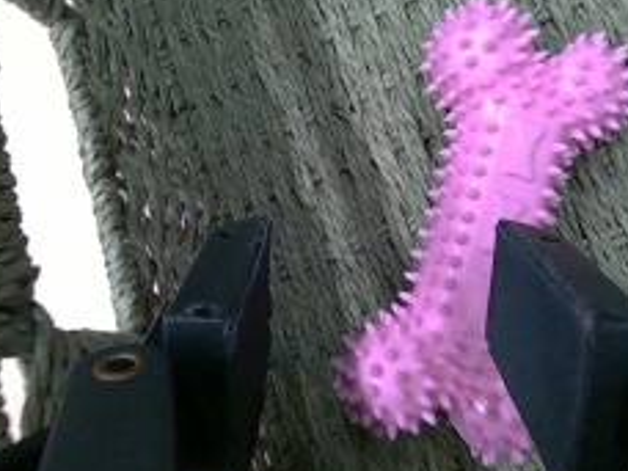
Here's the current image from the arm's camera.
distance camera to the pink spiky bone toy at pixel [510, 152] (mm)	154
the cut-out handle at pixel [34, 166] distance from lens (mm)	240
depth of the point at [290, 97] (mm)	205
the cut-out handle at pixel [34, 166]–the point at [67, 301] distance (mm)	57
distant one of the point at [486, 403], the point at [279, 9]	point at [279, 9]
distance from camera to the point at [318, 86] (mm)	203
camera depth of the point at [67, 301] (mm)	228
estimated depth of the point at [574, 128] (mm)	158
